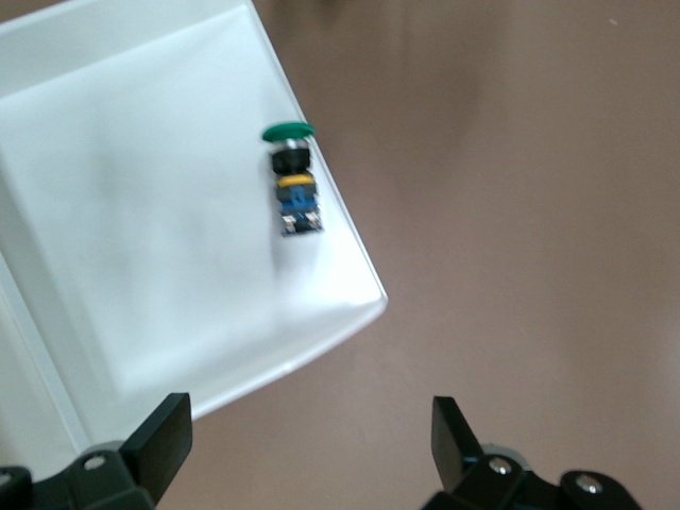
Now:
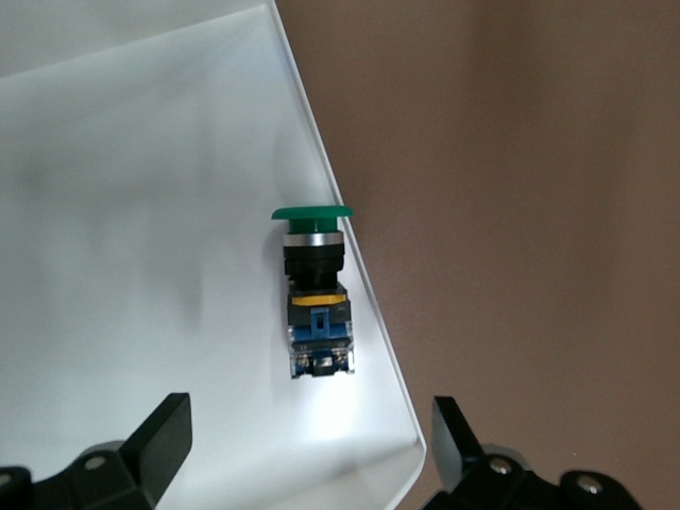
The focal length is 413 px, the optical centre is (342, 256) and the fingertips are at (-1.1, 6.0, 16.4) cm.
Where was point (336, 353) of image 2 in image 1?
[310, 218]
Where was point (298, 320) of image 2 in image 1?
[283, 196]
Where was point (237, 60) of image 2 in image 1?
[229, 41]
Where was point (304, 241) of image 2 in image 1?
[283, 148]
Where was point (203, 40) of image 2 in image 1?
[206, 32]
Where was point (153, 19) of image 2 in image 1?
[170, 21]
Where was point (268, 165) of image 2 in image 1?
[257, 107]
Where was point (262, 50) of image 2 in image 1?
[245, 33]
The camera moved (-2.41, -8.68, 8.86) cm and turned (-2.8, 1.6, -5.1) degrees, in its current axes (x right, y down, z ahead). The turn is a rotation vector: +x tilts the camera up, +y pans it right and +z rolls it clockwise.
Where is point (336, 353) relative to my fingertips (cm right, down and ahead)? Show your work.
Match in image 1: (310, 218)
Lens distortion: small
Corrected for the turn = (310, 218) rotated by (2.8, -1.6, 5.1) degrees = (303, 194)
Disparity in y = 194 − 353 = -159 px
Pixels from centre = 194 − 256 = -62 px
Depth = (focal length × move down − pixels from centre × move ahead) / disparity = (413 × (-8.68) − (-62) × 8.86) / (-159) = (-3584.84 − (-549.32)) / (-159) = -3035.52 / (-159) = 19.1 cm
Right of the camera = (x − centre x) × depth / focal length = (336 − 342) × 19.1 / 413 = -0.3 cm
Down from the camera = (y − centre y) × depth / focal length = (353 − 256) × 19.1 / 413 = 4.5 cm
From the fingertips = (right, down, depth) − fingertips = (-0.3, 4.5, 19.1) − (-1.1, 6.0, 16.4) = (0.8, -1.5, 2.7) cm
Is that point where the fingertips would close? no
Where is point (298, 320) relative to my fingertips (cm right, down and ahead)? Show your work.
Match in image 1: (283, 196)
Lens distortion: small
Corrected for the turn = (283, 196) rotated by (2.8, -1.6, 5.1) degrees = (277, 169)
Disparity in y = 169 − 320 = -151 px
Pixels from centre = 169 − 256 = -87 px
Depth = (focal length × move down − pixels from centre × move ahead) / disparity = (413 × (-8.68) − (-87) × 8.86) / (-151) = (-3584.84 − (-770.82)) / (-151) = -2814.02 / (-151) = 18.6 cm
Right of the camera = (x − centre x) × depth / focal length = (298 − 342) × 18.6 / 413 = -2.0 cm
Down from the camera = (y − centre y) × depth / focal length = (320 − 256) × 18.6 / 413 = 2.9 cm
From the fingertips = (right, down, depth) − fingertips = (-2.0, 2.9, 18.6) − (-1.1, 6.0, 16.4) = (-0.9, -3.1, 2.2) cm
Is that point where the fingertips would close? no
